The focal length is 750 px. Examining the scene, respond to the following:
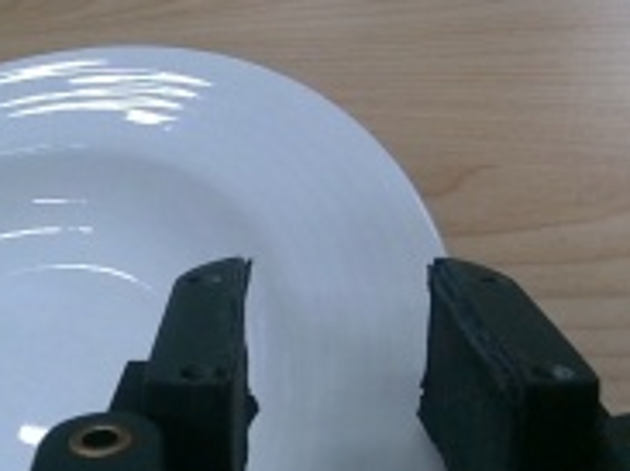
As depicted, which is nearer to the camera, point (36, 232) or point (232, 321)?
point (232, 321)

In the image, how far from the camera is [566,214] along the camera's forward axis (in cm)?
20.0

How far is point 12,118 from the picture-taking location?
0.641ft

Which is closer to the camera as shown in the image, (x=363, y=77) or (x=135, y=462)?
(x=135, y=462)

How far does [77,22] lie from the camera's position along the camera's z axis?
322 mm

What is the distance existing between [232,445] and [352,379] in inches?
1.40

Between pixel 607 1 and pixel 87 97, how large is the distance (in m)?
0.170

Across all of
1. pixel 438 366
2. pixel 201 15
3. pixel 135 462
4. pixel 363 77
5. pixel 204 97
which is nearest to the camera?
pixel 135 462

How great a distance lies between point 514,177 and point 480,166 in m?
0.010

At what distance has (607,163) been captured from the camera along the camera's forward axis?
0.684ft

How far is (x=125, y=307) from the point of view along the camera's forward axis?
0.587 ft

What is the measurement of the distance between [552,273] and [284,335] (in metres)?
0.093

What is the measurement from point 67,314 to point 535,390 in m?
0.138

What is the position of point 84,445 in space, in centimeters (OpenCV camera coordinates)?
(-2.1, 1.9, 6.6)

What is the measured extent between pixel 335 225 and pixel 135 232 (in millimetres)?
69

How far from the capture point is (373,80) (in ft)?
0.827

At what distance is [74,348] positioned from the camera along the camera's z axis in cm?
17.6

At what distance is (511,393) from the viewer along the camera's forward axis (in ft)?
0.237

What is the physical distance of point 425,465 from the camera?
0.296 feet

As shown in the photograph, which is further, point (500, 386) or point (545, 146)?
point (545, 146)

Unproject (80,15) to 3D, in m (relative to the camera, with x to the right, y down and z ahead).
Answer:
(-0.102, -0.096, 0.326)

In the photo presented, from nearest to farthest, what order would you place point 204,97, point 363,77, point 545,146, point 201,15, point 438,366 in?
point 438,366
point 204,97
point 545,146
point 363,77
point 201,15

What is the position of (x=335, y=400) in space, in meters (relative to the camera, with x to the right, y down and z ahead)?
(0.003, 0.023, 0.102)
